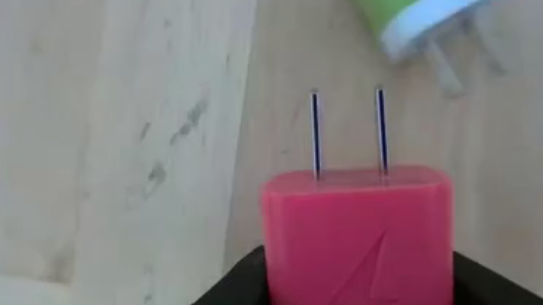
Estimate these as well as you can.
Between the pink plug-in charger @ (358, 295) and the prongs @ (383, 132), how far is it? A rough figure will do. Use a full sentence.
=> In the real scene, the prongs @ (383, 132) and the pink plug-in charger @ (358, 295) are separated by 7 cm, point to point.
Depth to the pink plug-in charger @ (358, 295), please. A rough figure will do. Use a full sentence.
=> The distance between the lens and the pink plug-in charger @ (358, 295) is 8 cm.
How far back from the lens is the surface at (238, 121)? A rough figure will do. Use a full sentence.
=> The z-distance from the camera to the surface at (238, 121) is 14 cm.
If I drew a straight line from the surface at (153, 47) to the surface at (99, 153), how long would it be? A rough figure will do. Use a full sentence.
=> The distance from the surface at (153, 47) to the surface at (99, 153) is 4 cm.
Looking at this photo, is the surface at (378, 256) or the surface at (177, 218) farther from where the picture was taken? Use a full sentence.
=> Between the surface at (378, 256) and the surface at (177, 218), the one lying at greater depth is the surface at (177, 218).
